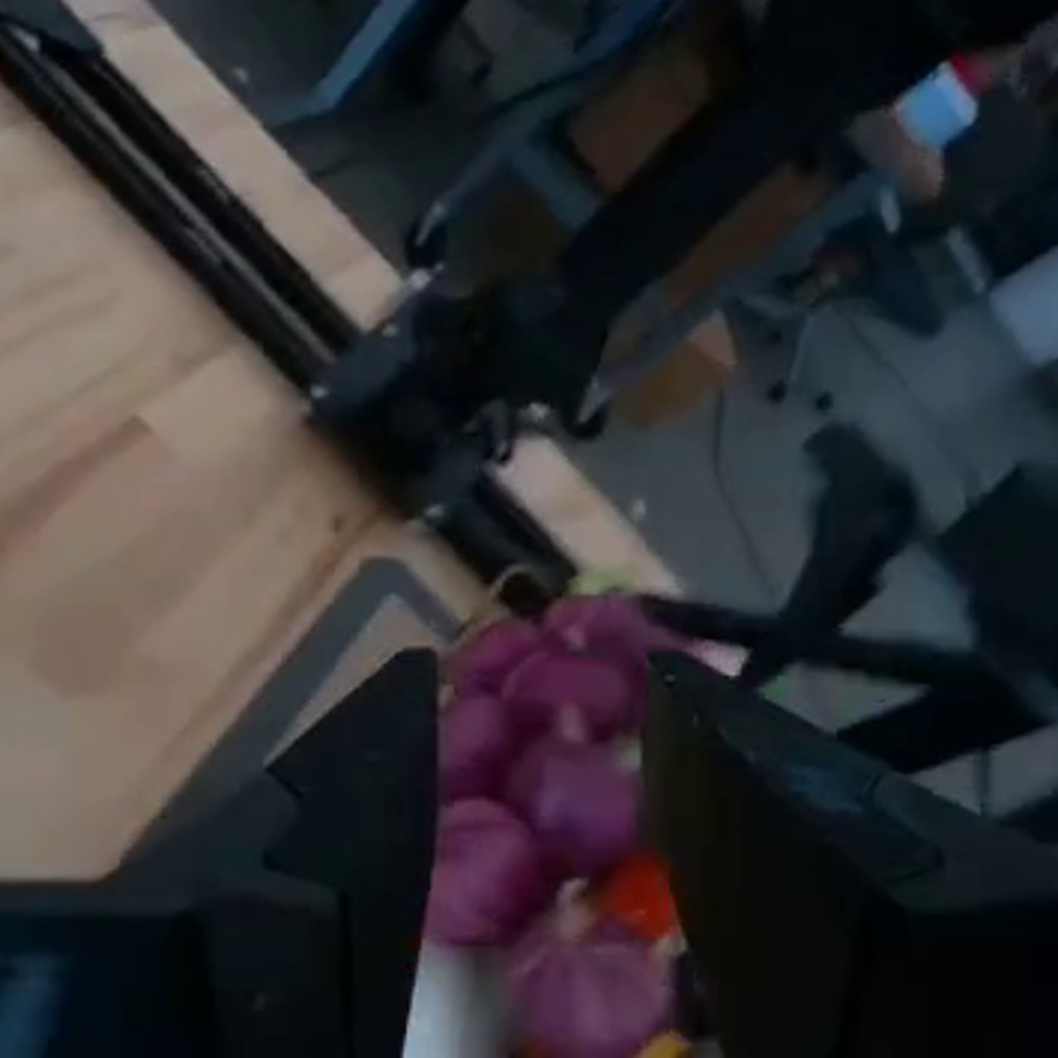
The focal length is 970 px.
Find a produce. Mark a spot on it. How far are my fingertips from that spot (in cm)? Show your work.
Where the fingertips would meet: pixel (550, 698), depth ~ 11.0 cm
Produce: pixel (491, 892), depth ~ 31.1 cm
Forward = object depth - fingertip depth = 31.1 - 11.0 = 20.1 cm
Right of the fingertips ~ 0.0 cm
Down from the fingertips ~ 9.8 cm
Distance = sqrt(forward**2 + right**2 + down**2) = sqrt(20.1**2 + 0.0**2 + 9.8**2) = 22.4 cm
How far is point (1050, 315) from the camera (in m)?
4.731
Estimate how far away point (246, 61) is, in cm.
235.1
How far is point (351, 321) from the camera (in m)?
0.687
